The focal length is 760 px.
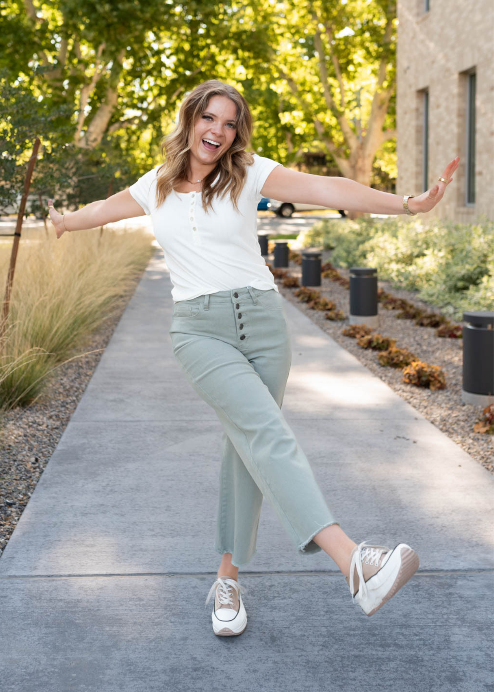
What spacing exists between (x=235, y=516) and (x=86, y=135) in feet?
49.7

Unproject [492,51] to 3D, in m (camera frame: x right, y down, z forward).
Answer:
(3.67, -4.40, 11.44)

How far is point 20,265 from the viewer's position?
7.73 m

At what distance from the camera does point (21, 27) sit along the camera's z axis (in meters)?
18.1

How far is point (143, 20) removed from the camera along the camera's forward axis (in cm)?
1734

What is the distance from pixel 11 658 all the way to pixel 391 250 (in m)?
11.5

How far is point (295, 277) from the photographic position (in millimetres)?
14352

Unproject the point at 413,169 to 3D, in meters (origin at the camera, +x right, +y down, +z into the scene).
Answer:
(3.52, -3.72, 16.11)

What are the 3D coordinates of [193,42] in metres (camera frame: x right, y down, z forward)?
(-1.43, -8.17, 20.55)

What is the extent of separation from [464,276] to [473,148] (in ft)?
12.3

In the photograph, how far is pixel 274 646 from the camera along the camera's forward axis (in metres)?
2.69

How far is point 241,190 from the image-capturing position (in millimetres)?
2668

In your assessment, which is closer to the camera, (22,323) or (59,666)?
(59,666)

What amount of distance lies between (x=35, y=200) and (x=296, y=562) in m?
6.79

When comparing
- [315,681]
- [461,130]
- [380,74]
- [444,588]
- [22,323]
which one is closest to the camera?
[315,681]

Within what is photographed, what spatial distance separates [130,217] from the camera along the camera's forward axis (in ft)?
9.79

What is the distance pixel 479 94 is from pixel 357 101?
81.1ft

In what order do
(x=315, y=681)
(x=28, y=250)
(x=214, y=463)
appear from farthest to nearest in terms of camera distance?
(x=28, y=250) > (x=214, y=463) > (x=315, y=681)

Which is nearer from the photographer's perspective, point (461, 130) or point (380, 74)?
point (461, 130)

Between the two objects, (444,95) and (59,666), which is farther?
(444,95)

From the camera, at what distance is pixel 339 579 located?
3199 mm

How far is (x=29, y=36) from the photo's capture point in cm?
1814

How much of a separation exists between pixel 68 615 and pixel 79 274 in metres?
6.55
